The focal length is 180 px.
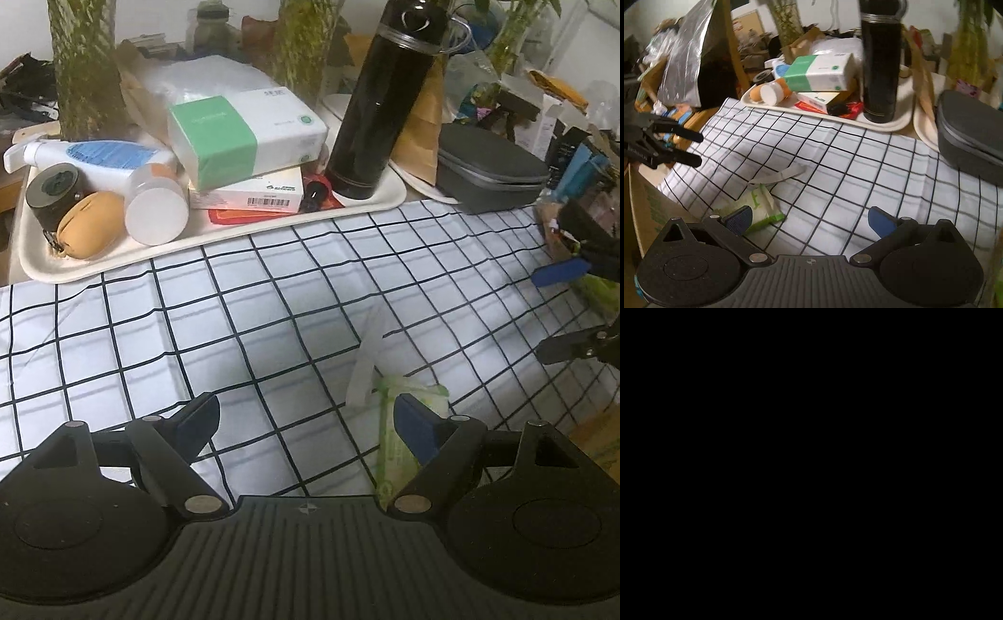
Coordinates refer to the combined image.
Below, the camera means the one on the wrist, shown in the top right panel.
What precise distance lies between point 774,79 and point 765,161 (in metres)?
0.27

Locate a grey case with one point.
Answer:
[967,132]

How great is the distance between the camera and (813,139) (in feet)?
1.05

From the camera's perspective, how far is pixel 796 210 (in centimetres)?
25.0

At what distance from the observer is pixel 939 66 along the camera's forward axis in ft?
1.46

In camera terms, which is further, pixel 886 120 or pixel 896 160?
pixel 886 120

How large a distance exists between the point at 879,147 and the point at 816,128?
12.4cm

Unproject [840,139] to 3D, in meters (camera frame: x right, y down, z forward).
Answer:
(0.051, -0.044, 0.308)

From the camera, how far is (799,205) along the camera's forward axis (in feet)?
0.83

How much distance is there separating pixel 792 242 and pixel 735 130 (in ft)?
0.97

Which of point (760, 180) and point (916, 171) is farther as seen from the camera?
point (760, 180)

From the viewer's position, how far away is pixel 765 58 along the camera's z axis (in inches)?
30.73

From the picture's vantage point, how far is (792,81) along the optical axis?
33.9 cm

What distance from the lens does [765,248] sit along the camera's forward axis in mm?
224

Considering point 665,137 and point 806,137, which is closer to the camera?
point 806,137

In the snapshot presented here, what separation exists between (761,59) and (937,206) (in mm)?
942

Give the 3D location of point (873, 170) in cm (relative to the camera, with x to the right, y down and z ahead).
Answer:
(9.5, 0.9, 26.0)

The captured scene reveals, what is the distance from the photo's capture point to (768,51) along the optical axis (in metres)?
0.79
